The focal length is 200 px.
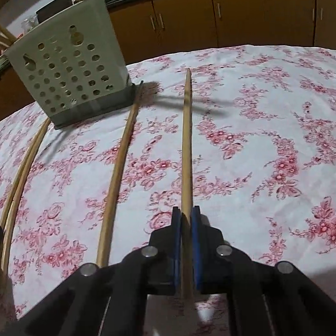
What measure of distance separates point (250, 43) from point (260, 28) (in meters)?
0.140

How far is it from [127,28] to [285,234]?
4.638ft

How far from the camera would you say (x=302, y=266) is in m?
0.091

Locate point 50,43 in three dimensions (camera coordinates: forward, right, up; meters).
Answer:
(0.156, -0.132, 0.134)

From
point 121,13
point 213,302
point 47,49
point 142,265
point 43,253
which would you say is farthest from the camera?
point 121,13

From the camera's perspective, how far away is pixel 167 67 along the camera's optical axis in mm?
287

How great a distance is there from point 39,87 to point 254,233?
27.9cm

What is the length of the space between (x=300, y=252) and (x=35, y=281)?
8.20 inches

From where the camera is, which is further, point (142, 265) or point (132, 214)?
point (132, 214)

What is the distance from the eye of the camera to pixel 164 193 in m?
0.150

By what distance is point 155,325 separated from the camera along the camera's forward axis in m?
0.093

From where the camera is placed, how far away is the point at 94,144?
8.19 inches

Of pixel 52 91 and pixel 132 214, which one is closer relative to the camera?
pixel 132 214

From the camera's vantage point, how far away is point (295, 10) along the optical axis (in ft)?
2.734

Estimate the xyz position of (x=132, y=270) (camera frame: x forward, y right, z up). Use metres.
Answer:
(0.069, -0.014, -0.040)

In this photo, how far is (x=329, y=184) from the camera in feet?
0.376

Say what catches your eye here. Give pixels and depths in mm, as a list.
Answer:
- pale perforated utensil holder (70,73): 194 mm
- round table (331,134): 141 mm

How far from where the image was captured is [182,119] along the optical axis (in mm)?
198
